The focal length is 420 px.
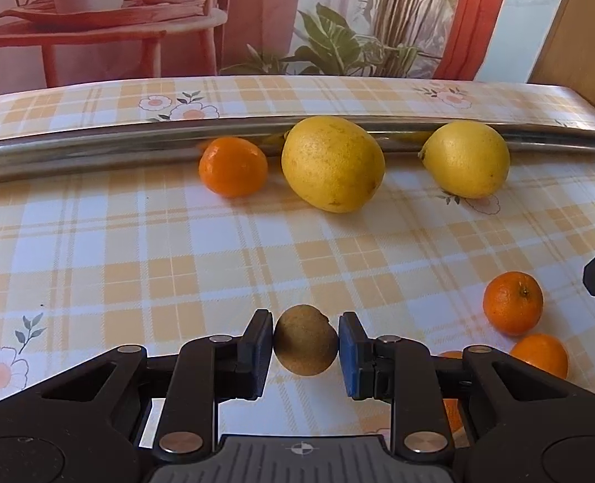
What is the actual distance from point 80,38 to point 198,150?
1.553ft

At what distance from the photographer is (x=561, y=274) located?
0.812ft

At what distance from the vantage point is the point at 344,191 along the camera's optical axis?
224mm

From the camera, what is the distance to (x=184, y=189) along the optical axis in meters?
0.25

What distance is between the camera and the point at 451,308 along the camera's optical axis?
21.7cm

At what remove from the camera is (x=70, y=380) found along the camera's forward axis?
7.8 centimetres

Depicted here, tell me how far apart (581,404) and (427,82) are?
1.392ft

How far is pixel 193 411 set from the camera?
7.2cm

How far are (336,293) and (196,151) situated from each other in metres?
0.12

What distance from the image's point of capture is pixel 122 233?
21.7cm

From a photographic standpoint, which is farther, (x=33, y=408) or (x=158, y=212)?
(x=158, y=212)

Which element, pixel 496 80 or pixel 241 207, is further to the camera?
pixel 496 80

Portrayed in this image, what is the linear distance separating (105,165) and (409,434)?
0.24 meters

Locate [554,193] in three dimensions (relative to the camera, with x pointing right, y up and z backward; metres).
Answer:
(0.223, 0.039, -0.310)

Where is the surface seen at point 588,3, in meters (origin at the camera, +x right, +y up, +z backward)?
(0.459, 0.368, -0.454)

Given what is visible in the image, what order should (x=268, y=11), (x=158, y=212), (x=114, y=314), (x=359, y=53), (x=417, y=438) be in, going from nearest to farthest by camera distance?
(x=417, y=438) < (x=114, y=314) < (x=158, y=212) < (x=268, y=11) < (x=359, y=53)

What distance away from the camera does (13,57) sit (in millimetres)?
515
